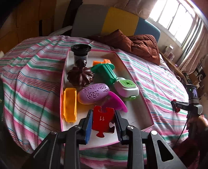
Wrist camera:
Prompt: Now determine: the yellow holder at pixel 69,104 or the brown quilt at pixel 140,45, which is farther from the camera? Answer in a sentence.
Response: Between the yellow holder at pixel 69,104 and the brown quilt at pixel 140,45, the more distant from the lens is the brown quilt.

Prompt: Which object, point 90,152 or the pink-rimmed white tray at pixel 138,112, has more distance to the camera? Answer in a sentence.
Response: Out of point 90,152 and the pink-rimmed white tray at pixel 138,112, the one further from the camera is the pink-rimmed white tray at pixel 138,112.

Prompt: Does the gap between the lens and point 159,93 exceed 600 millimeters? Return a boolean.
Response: false

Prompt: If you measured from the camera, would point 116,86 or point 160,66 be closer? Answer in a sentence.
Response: For point 116,86 versus point 160,66, closer to the camera is point 116,86.

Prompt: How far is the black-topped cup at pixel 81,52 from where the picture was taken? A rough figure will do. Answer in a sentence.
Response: The distance between the lens and the black-topped cup at pixel 81,52 is 184 millimeters.

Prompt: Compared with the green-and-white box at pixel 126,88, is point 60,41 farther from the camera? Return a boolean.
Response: true

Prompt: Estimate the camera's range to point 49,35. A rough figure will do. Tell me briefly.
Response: The depth at point 49,35 is 429 millimeters.

